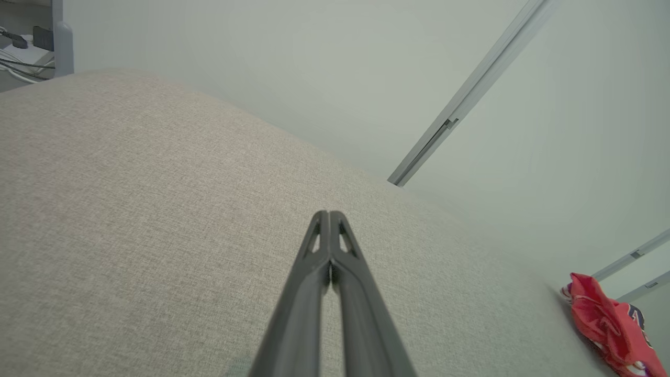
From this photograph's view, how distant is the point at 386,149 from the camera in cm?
78.5

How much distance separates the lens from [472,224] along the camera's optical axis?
3.118ft

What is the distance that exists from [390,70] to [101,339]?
0.718m

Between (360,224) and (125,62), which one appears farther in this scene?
(125,62)

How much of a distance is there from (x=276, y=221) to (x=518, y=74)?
752 millimetres

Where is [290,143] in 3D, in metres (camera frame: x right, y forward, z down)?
(-0.076, 0.425, -0.096)

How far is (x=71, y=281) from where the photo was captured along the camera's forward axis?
15.0cm

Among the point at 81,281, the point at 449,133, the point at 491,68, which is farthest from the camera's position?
the point at 449,133

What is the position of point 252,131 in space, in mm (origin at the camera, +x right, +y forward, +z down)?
(-129, 392, -107)

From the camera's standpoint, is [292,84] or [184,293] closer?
[184,293]

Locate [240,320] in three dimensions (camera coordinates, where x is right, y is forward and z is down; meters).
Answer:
(-0.069, 0.183, 0.087)

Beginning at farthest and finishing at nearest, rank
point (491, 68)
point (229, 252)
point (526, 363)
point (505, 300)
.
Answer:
point (491, 68) > point (505, 300) > point (526, 363) > point (229, 252)

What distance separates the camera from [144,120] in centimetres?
28.9

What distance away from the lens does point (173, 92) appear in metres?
0.380

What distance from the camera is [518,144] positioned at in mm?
760

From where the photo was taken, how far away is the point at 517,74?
2.139 ft

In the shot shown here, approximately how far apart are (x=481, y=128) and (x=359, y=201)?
575 millimetres

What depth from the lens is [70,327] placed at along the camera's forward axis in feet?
0.446

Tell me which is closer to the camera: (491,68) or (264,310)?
(264,310)

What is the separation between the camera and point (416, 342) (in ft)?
0.799

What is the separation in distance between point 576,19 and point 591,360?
73.6cm

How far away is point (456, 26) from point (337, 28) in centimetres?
28.2

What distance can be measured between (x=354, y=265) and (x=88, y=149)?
0.928 ft
